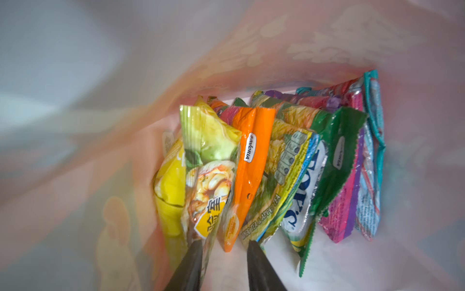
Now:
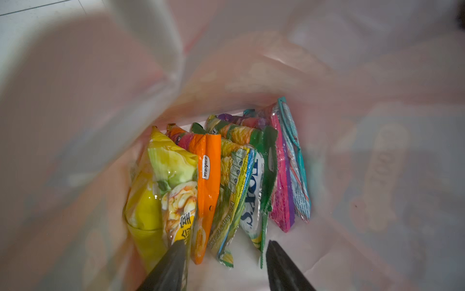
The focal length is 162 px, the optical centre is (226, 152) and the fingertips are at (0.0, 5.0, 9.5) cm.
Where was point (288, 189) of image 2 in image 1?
[352, 195]
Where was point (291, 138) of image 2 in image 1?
[373, 131]
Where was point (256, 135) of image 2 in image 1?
[323, 119]
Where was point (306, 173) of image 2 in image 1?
[383, 179]
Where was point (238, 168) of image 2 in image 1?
[292, 156]
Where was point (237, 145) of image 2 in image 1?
[294, 127]
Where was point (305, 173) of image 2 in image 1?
[382, 179]
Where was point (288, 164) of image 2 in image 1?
[360, 164]
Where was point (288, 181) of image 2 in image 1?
[355, 185]
